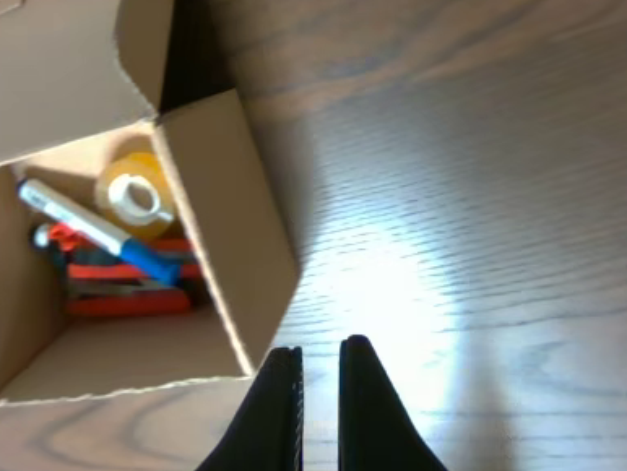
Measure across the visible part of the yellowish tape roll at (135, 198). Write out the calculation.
Real size ≈ 5.5 cm
Edges: (118, 161), (150, 239)
Apparent size = √((150 - 118)² + (239 - 161)²) = 84 px
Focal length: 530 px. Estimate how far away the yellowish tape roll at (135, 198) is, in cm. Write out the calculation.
Depth = focal length · real size / apparent size = 530 · 5.5 / 84 = 34.7 cm
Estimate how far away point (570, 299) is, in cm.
31.6
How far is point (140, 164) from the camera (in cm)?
33.4
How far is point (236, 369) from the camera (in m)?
0.271
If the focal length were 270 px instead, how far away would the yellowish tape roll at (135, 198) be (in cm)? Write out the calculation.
Depth = focal length · real size / apparent size = 270 · 5.5 / 84 = 17.7 cm
